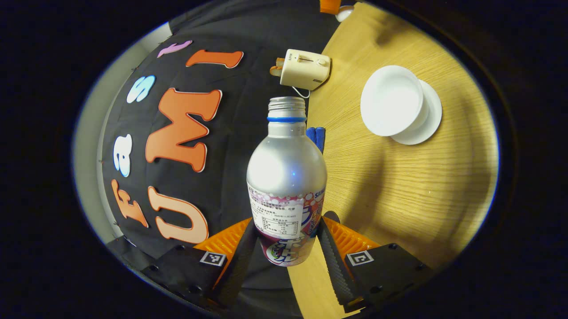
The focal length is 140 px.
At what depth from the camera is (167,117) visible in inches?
15.17

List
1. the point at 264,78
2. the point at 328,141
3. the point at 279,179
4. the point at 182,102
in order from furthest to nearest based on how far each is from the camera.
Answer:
the point at 264,78 → the point at 182,102 → the point at 328,141 → the point at 279,179

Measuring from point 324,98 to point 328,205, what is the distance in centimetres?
34.2

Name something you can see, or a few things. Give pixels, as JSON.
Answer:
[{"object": "white teacup", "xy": [390, 105]}, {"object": "silver water bottle", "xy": [286, 168]}]

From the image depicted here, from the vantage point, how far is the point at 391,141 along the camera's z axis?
0.137m

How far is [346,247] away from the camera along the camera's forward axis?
0.079m

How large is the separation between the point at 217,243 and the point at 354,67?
38.1cm

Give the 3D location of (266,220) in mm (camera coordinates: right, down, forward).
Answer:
(-13, 49, 96)

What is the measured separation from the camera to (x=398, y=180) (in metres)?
0.120

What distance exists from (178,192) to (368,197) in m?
0.558

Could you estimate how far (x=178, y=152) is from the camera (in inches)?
15.66

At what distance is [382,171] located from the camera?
149 mm

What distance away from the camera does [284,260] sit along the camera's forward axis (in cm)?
10.8

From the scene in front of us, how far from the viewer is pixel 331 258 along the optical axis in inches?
2.90

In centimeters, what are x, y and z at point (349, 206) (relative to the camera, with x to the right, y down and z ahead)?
(10.7, 8.3, 20.5)

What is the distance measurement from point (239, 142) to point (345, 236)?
1.464ft

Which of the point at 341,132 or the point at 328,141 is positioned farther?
the point at 328,141

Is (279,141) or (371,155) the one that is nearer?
(279,141)
